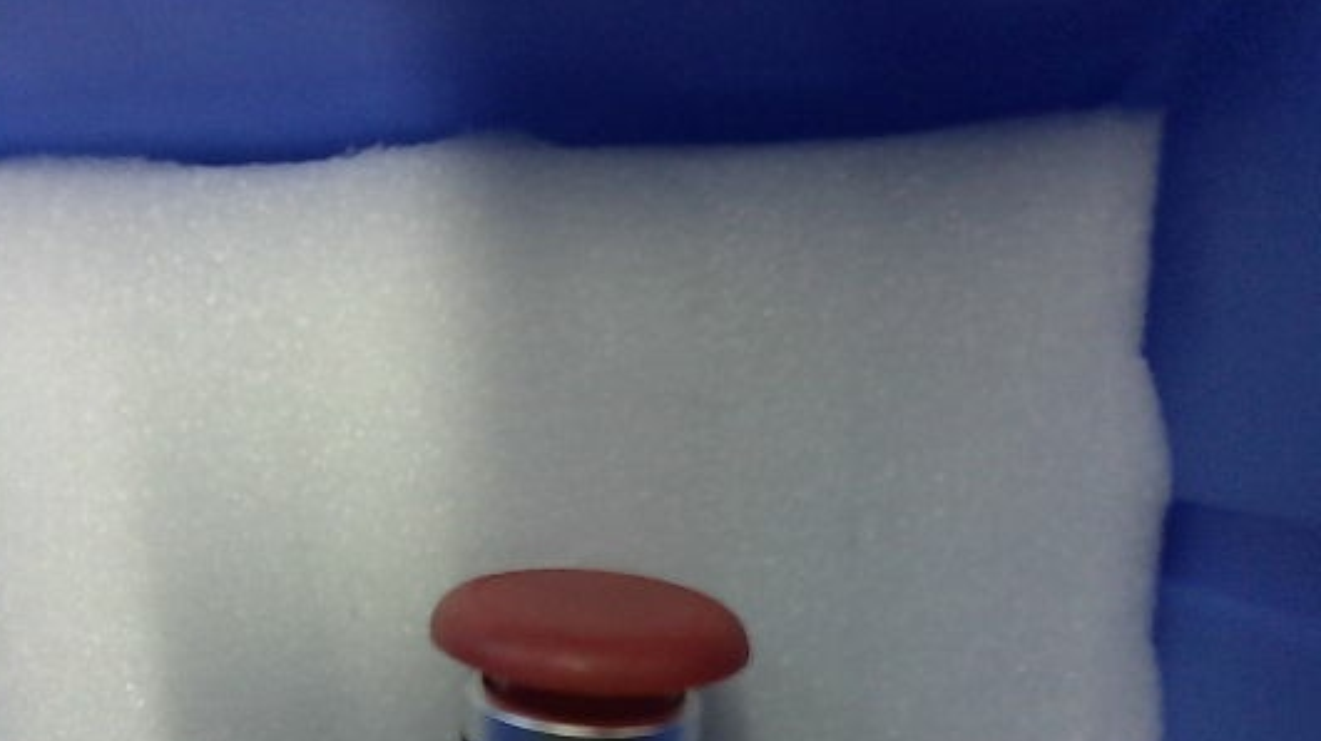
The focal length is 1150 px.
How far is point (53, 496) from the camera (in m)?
0.160
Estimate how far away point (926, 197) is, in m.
0.153
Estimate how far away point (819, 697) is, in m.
0.163
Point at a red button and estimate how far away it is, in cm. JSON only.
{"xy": [565, 642], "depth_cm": 12.9}
